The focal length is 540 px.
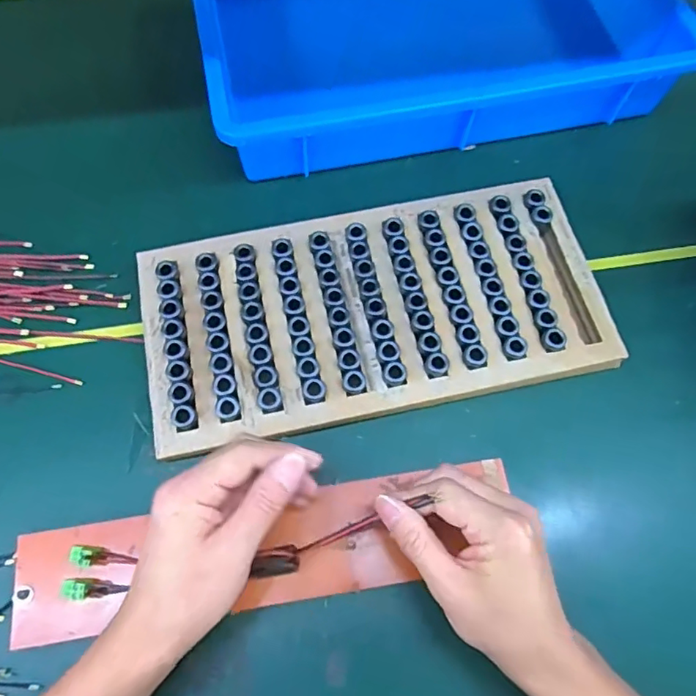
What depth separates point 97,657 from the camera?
29.1 cm

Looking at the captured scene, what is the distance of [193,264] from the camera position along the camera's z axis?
0.438m

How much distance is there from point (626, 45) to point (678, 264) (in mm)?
227

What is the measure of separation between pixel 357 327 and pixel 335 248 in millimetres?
70

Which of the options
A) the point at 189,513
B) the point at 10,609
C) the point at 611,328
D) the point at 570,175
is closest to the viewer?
the point at 189,513

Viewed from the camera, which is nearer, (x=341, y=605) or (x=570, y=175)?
(x=341, y=605)

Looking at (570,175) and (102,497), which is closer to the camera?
(102,497)

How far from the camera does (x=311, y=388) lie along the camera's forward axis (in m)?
0.397

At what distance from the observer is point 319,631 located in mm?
367

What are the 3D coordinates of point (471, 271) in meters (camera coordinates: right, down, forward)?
(0.098, -0.061, 0.434)

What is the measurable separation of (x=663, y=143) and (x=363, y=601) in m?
0.495

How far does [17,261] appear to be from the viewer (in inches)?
18.15

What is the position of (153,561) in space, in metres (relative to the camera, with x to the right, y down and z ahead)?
(-0.107, 0.117, 0.299)

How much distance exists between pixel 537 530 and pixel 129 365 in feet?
1.048

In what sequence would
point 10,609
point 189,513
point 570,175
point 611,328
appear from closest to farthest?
1. point 189,513
2. point 10,609
3. point 611,328
4. point 570,175

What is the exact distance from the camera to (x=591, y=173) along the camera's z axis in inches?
20.27

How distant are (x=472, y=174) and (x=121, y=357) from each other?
34.9 centimetres

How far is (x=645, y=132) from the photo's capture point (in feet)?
1.729

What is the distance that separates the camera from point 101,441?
0.409m

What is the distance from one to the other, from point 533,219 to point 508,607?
0.996 feet

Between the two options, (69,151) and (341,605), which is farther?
(69,151)

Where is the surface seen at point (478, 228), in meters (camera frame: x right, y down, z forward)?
(0.107, -0.098, 0.447)

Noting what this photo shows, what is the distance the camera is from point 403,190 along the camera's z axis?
517 mm
